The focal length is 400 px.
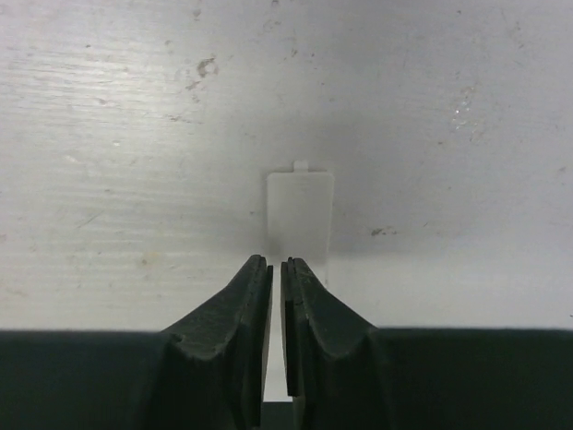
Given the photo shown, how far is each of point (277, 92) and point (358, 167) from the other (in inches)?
1.58

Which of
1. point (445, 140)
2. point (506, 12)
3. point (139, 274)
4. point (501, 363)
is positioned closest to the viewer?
point (501, 363)

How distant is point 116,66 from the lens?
121mm

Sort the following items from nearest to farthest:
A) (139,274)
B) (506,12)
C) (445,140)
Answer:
(506,12)
(445,140)
(139,274)

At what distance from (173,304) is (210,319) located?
99 mm

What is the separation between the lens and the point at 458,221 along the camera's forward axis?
0.162m

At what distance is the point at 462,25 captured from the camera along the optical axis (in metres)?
0.121

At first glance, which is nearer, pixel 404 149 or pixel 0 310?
pixel 404 149

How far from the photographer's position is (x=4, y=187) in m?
0.140

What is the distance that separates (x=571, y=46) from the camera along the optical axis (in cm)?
12.7

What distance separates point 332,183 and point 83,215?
9.4 cm

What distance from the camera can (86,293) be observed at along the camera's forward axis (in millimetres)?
169

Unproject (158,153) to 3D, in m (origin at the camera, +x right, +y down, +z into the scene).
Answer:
(-0.044, -0.021, 0.137)

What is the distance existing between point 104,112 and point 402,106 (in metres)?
0.098

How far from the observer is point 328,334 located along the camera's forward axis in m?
0.076

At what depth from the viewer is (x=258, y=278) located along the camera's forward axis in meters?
0.120

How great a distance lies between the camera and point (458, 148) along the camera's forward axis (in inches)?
5.67

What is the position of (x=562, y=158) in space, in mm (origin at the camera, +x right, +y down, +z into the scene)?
(104, -21, 150)

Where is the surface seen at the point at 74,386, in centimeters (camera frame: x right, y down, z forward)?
(-1.6, 1.3, 3.1)

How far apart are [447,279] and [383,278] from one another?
0.029 meters

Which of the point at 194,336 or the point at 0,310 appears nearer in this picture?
the point at 194,336

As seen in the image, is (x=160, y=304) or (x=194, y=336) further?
(x=160, y=304)

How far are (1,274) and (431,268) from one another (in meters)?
0.180
